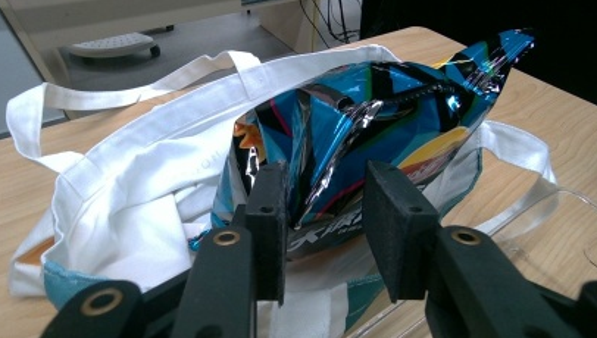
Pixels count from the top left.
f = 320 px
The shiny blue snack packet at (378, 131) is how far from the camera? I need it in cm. Around 9.4 cm
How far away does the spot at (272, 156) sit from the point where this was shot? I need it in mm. Around 128 mm
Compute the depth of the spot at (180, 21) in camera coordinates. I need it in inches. Around 51.0 in
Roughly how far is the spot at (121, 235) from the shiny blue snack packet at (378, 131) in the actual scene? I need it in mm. Around 220 mm
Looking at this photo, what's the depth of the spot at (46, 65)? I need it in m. Around 1.134 m
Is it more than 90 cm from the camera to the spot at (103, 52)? Yep
